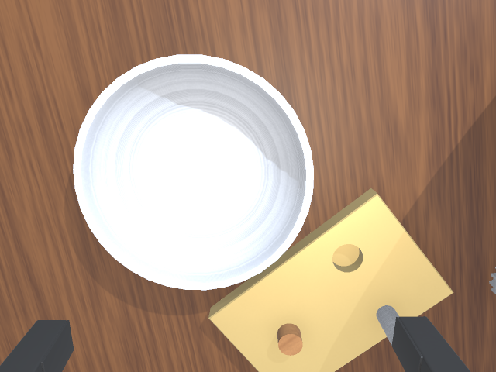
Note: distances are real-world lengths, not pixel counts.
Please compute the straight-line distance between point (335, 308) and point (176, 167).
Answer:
about 9 cm
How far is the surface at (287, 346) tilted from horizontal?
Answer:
about 0 deg
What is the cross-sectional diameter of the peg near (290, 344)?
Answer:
about 1 cm
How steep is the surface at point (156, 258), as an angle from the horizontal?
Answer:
about 52 deg
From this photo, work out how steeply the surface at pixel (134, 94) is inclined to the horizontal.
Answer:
about 51 deg
